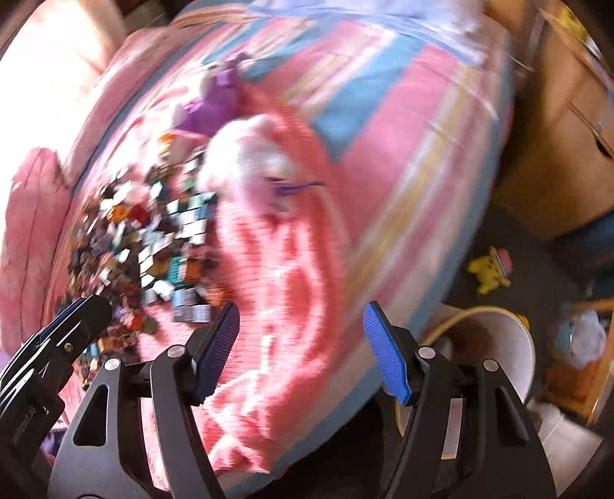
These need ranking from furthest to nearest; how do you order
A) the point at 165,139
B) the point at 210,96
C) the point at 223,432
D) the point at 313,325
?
the point at 165,139
the point at 210,96
the point at 223,432
the point at 313,325

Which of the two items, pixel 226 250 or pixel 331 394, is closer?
pixel 331 394

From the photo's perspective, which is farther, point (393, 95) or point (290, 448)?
point (393, 95)

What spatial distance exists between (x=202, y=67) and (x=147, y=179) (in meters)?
0.342

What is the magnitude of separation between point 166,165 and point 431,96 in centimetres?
43.7

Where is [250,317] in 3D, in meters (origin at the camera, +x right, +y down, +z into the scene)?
(-0.059, 0.076, 0.248)

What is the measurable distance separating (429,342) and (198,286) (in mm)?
298

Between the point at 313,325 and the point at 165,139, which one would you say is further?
the point at 165,139

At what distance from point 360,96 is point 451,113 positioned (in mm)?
136

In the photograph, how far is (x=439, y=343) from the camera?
367 mm

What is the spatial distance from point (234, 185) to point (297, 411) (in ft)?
0.723

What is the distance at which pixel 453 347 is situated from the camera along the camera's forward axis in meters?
0.370

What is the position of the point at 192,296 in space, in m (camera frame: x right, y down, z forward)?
(-0.134, 0.059, 0.259)

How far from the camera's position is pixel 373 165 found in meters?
0.257

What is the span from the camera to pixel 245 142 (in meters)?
0.205

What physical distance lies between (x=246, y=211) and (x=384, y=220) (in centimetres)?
14.6

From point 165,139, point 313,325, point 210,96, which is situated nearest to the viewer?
point 313,325

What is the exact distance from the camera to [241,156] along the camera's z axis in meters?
0.202

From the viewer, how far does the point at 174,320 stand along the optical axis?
10.17 inches

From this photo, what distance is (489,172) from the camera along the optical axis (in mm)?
267

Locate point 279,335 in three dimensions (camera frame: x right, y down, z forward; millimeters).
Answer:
(-22, 81, 210)

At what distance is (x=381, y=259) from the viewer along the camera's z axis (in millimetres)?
237

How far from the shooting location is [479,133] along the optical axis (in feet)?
0.818
